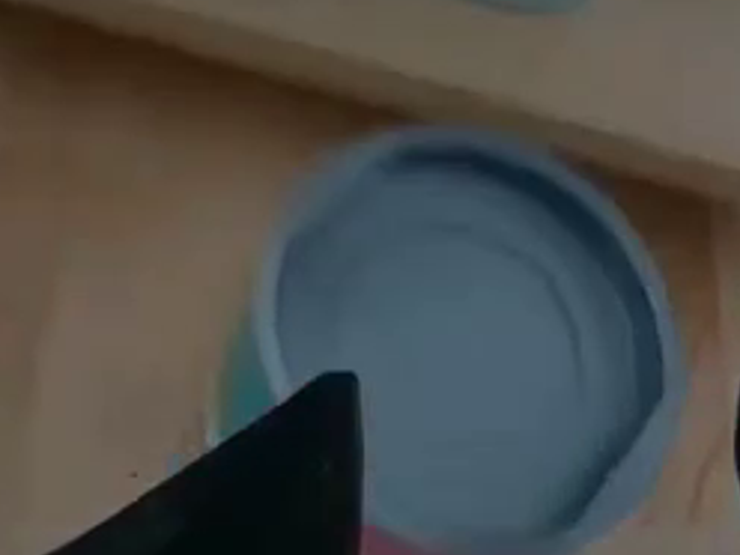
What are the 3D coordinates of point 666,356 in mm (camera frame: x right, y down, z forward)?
(45, 12, 142)

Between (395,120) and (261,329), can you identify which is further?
(395,120)

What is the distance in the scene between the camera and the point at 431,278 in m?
0.144

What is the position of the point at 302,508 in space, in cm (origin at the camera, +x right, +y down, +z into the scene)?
(-0.5, 1.9, 8.2)

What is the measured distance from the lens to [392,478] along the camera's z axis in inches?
5.03

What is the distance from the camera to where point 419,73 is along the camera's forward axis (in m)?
0.202

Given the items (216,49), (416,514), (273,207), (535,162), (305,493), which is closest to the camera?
(305,493)

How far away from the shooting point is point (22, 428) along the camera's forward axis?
19.3 cm

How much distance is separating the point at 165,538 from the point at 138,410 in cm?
13.6

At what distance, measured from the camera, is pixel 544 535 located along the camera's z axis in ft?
0.418

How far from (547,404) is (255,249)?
10.1 cm

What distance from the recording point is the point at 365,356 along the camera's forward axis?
0.136 meters

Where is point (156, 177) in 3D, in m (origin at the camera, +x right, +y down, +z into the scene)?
(-0.047, -0.023, 0.223)

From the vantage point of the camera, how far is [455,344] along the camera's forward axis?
0.464 ft

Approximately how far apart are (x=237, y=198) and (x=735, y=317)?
138 millimetres

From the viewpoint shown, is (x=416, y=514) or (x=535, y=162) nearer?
(x=416, y=514)

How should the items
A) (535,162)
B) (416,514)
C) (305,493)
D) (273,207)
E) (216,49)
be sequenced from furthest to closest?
(273,207) → (216,49) → (535,162) → (416,514) → (305,493)

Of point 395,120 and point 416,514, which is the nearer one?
point 416,514

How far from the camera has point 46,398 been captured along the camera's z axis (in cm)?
19.7

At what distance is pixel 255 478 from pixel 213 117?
0.167 m

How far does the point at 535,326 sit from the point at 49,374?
0.103m

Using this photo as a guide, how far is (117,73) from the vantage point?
0.231 metres

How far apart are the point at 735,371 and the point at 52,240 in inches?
6.77
